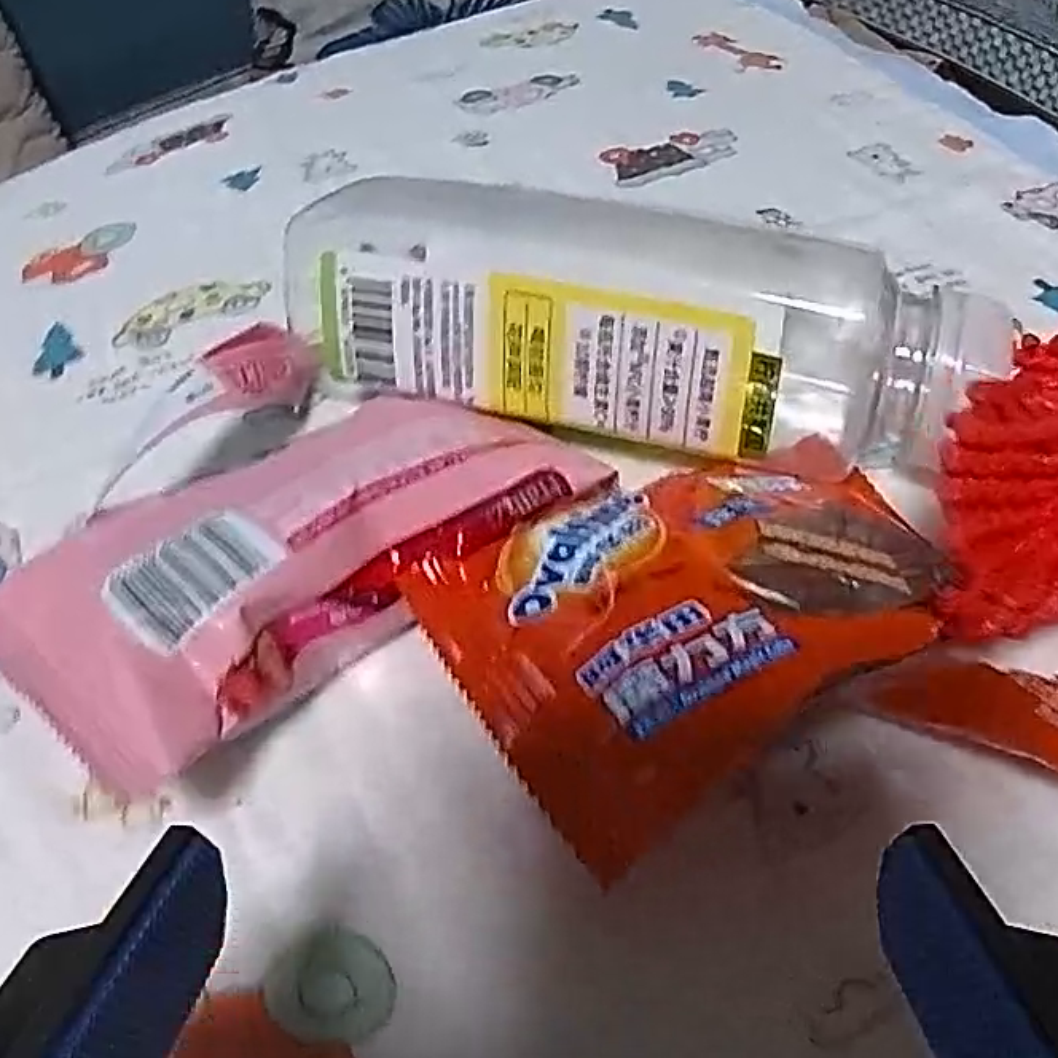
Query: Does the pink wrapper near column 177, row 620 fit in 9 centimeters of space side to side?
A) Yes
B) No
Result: A) Yes
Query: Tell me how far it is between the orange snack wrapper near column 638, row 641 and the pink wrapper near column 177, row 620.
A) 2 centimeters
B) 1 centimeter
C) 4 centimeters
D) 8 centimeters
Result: D) 8 centimeters
